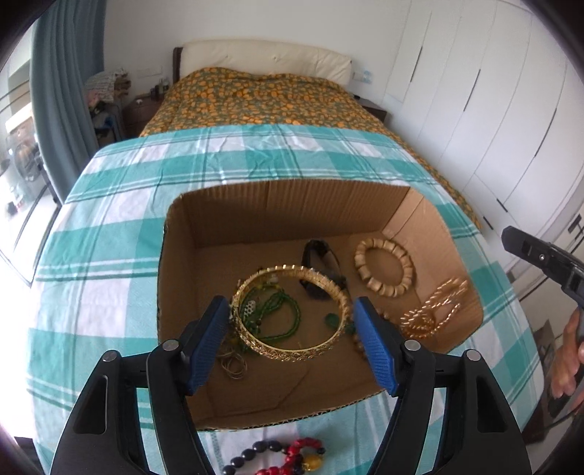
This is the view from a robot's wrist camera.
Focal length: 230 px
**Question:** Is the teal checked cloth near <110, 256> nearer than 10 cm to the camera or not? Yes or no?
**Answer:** No.

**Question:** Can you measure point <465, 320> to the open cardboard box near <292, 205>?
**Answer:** About 23.9 cm.

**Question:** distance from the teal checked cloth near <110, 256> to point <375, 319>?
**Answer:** About 31.7 cm.

